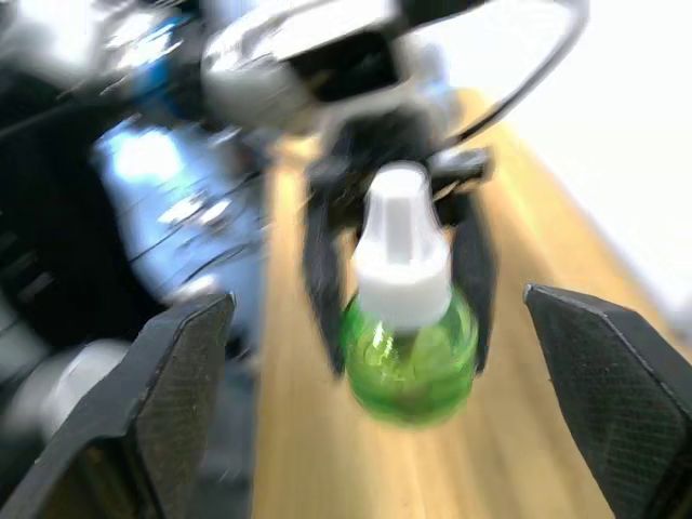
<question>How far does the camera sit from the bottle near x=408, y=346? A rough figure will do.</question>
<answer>About 12 centimeters</answer>
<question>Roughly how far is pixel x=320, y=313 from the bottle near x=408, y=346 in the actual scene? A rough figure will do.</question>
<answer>About 3 centimeters</answer>
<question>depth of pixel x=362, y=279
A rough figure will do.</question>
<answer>About 11 centimeters</answer>
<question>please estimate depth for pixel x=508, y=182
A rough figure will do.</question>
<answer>About 43 centimeters</answer>
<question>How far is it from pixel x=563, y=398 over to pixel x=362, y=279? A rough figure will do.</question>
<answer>About 5 centimeters</answer>
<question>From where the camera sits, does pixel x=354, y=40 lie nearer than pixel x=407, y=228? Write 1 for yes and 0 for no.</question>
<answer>0</answer>
